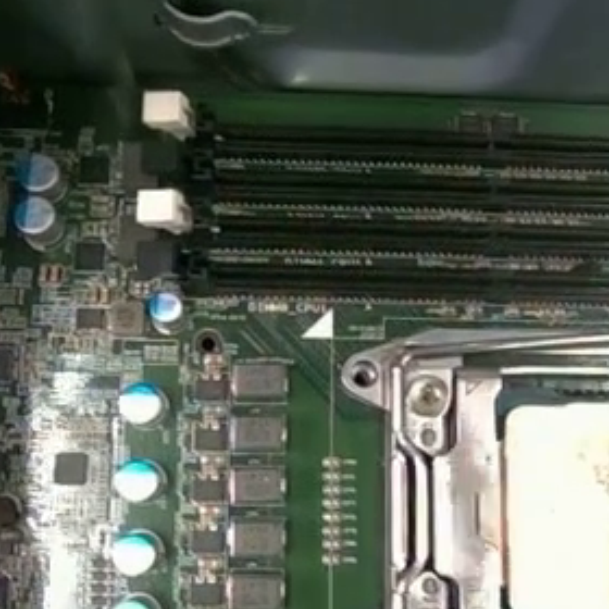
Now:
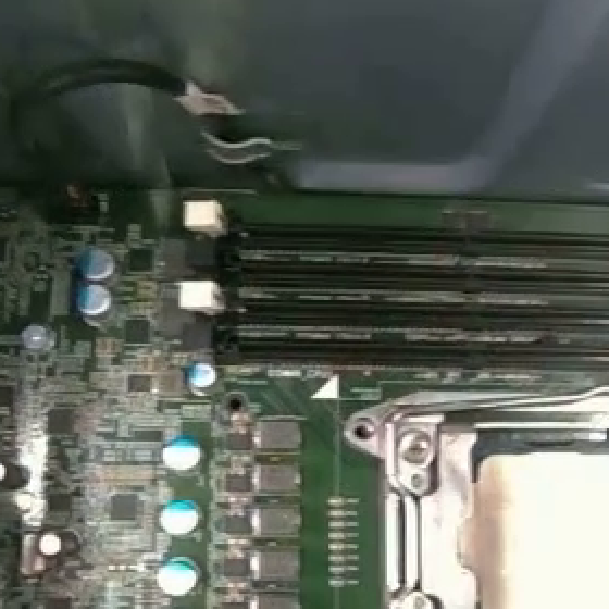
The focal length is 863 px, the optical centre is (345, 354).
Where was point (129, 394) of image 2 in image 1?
[79, 332]
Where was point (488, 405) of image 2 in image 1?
[515, 346]
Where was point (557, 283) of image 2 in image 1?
[601, 200]
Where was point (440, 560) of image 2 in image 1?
[456, 533]
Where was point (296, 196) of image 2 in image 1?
[285, 95]
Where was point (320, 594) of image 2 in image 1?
[311, 575]
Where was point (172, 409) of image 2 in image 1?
[132, 351]
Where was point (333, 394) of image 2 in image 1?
[327, 333]
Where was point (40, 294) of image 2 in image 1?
out of view
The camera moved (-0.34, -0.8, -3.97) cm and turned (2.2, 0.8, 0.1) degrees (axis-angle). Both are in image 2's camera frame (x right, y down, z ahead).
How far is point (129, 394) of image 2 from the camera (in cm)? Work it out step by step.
Match in image 1: (79, 332)
Lens distortion: small
Without the rotation = (79, 332) rotated by (-2.2, -0.8, -0.1) degrees = (66, 366)
Shift in x = 66 - 129 = -63 px
Pixels from centre = 66 - 345 = -279 px
Depth = (focal length · move right - pixels from centre · move ahead) / shift = (863 · (-0.34) - (-279) · (-3.97)) / (-63) = (-293.42 - 1107.63) / (-63) = -1401.05 / (-63) = 22.2 cm
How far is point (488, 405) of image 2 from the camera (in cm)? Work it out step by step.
Match in image 1: (515, 346)
Lens distortion: small
Without the rotation = (515, 346) rotated by (-2.2, -0.8, -0.1) degrees = (503, 379)
Shift in y = 379 - 405 = -26 px
Pixels from centre = 379 - 354 = 25 px
Depth = (focal length · move down - pixels from centre · move ahead) / shift = (863 · (-0.8) - 25 · (-3.97)) / (-26) = (-690.4 - (-99.25)) / (-26) = -591.15 / (-26) = 22.7 cm
